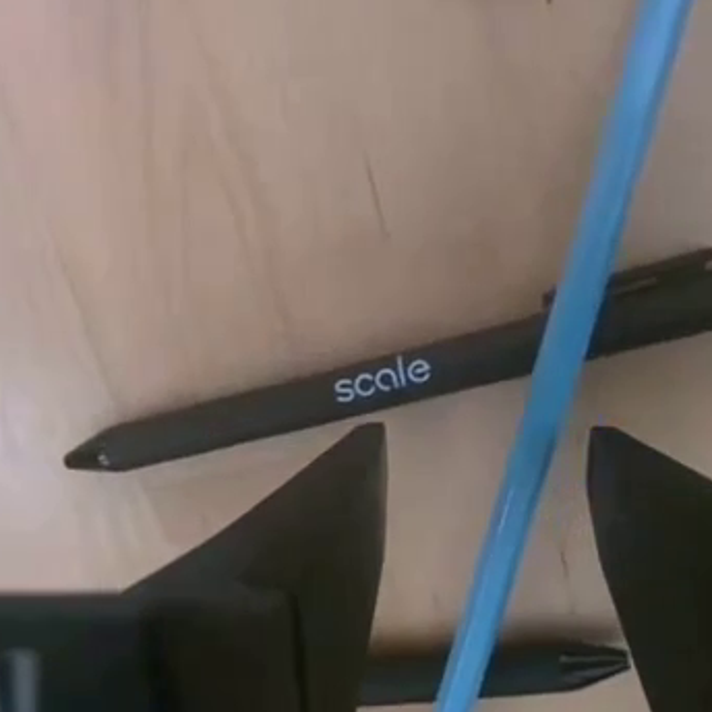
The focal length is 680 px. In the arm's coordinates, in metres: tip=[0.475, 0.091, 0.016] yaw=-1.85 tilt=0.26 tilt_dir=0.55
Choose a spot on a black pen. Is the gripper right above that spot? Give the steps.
Black pen: pixel (390, 377)
Where the gripper would land: (504, 427)
Error right in the image ≈ -0.020 m
Error up in the image ≈ 0.011 m
Image right, in the arm's axes = (cos(yaw), sin(yaw)) = (cos(-1.85), sin(-1.85)) = (-0.276, -0.961)
Image up, in the arm's axes = (-sin(yaw), cos(yaw)) = (0.961, -0.276)
Move = error right * image right + error up * image up = -0.020 * (-0.276, -0.961) + 0.011 * (0.961, -0.276) = (0.016, 0.016) m
New position = tip + move = (0.475, 0.091) + (0.016, 0.016) = (0.491, 0.107) m
Distance to move = sqrt(0.016^2 + 0.016^2) = 0.023 m
Lined up (within 0.02 m)? 0.023 >= 0.02, so no
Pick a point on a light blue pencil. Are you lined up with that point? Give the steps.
Light blue pencil: pixel (592, 230)
Where the gripper would land: (504, 427)
Error right in the image ≈ 0.015 m
Error up in the image ≈ 0.038 m
Image right, in the arm's axes = (cos(yaw), sin(yaw)) = (cos(-1.85), sin(-1.85)) = (-0.276, -0.961)
Image up, in the arm's axes = (-sin(yaw), cos(yaw)) = (0.961, -0.276)
Move = error right * image right + error up * image up = 0.015 * (-0.276, -0.961) + 0.038 * (0.961, -0.276) = (0.032, -0.025) m
New position = tip + move = (0.475, 0.091) + (0.032, -0.025) = (0.507, 0.066) m
Distance to move = sqrt(0.032^2 + (-0.025)^2) = 0.041 m
Lined up (within 0.02 m)? 0.041 >= 0.02, so no
